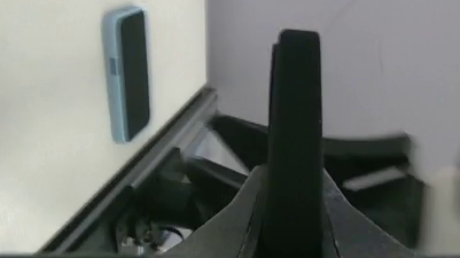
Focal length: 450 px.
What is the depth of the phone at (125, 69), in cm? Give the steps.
Real size: about 14.8 cm
Edges: (123, 8), (129, 140)
Apparent size = sqrt((129 - 123)^2 + (140 - 8)^2) = 132 px
Distance from the camera = focal length * real size / apparent size = 450 * 14.8 / 132 = 50.5 cm
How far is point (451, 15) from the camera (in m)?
0.74
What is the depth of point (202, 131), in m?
0.80
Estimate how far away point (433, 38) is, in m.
0.76
